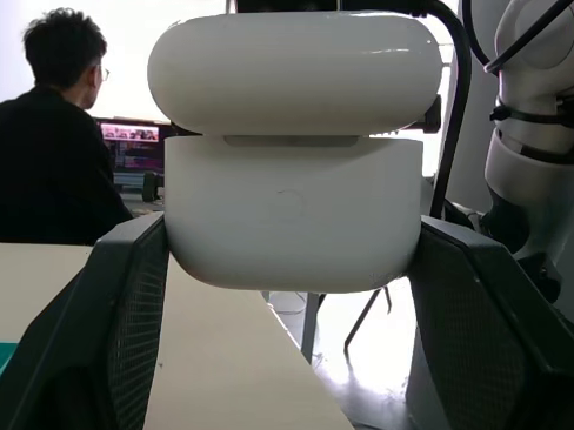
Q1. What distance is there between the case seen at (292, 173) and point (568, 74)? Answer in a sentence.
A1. It's about 24.5cm.

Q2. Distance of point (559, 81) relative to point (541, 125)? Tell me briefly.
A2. 2.8cm

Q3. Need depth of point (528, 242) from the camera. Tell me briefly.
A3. Roughly 32.3cm.

